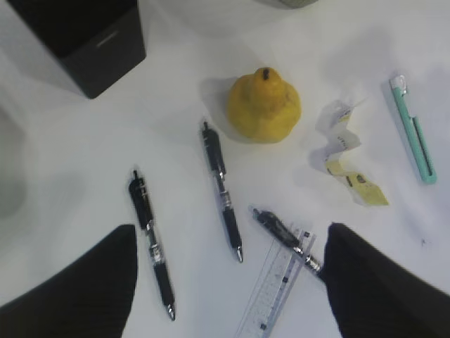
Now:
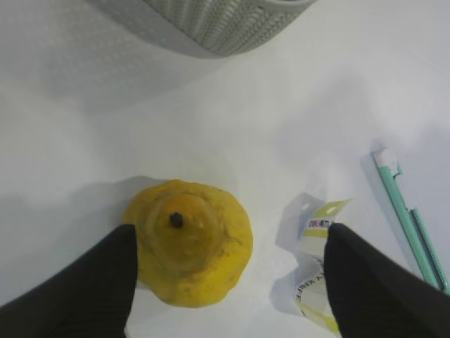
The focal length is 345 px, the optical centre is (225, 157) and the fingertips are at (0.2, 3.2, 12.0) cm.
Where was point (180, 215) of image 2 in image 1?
[268, 71]
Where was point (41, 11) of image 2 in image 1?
out of view
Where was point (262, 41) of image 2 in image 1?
out of view
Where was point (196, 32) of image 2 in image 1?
out of view
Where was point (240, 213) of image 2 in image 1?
[295, 93]
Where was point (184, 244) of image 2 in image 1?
[268, 89]
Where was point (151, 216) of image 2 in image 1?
[250, 79]
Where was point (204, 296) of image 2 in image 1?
[272, 131]
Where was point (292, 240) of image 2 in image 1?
[326, 128]
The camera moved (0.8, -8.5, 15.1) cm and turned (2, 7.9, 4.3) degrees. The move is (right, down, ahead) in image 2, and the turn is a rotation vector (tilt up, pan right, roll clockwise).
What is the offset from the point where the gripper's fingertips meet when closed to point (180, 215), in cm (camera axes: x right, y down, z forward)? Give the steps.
In image 1: (268, 71)
Lens distortion: small
With the camera's turn undone = (268, 71) rotated by (-2, -7.9, -4.3) degrees = (214, 83)
Parallax in y = 83 − 215 = -132 px
Pixels from centre = 83 − 157 = -74 px
Depth = (focal length × move down − pixels from centre × move ahead) ÷ parallax = (345 × (-8.5) − (-74) × 15.1) ÷ (-132) = (-2932.5 − (-1117.4)) ÷ (-132) = -1815.1 ÷ (-132) = 13.8 cm
Right of the camera = (x − centre x) × depth ÷ focal length = (180 − 225) × 13.8 ÷ 345 = -1.8 cm
Down from the camera = (y − centre y) × depth ÷ focal length = (215 − 157) × 13.8 ÷ 345 = 2.3 cm
Offset = (right, down, depth) − fingertips = (-1.8, 2.3, 13.8) − (0.2, 3.2, 12.0) = (-2.0, -0.9, 1.8) cm
Is that point where the fingertips would close? no
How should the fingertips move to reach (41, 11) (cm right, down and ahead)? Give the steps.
In image 1: out of view, so can't triangulate
Depth by eye ≈ 22.5 cm
Right of the camera ≈ -11.9 cm
Down from the camera ≈ -9.4 cm
Offset = (right, down, depth) − fingertips = (-11.9, -9.4, 22.5) − (0.2, 3.2, 12.0) = (-12.1, -12.6, 10.5) cm
Is that point where the fingertips would close? no
